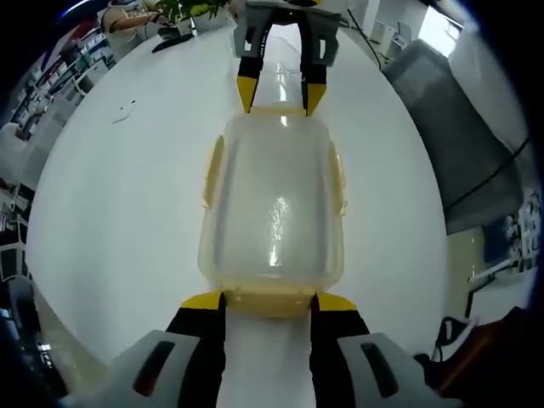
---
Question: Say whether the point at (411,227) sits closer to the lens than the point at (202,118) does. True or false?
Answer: True.

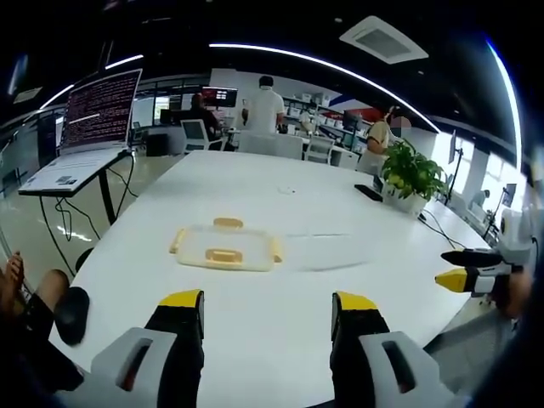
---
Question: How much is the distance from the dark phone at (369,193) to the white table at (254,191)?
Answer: Approximately 0.572 m.

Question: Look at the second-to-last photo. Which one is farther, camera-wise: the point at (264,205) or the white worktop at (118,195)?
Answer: The white worktop at (118,195).

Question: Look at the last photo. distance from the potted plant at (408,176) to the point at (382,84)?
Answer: Approximately 4.753 m.

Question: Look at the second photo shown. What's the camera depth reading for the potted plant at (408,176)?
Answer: Approximately 0.616 m.

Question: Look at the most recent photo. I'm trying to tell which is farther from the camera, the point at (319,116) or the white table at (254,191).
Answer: The point at (319,116).

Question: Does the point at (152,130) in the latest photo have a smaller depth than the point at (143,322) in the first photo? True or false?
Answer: False.

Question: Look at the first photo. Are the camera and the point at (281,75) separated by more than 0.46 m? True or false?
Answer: False.

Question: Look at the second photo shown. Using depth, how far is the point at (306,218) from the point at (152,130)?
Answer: Approximately 4.618 m.

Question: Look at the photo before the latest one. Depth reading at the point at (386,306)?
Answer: Approximately 0.146 m.

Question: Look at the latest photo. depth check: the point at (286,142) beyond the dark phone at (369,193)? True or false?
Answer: True.

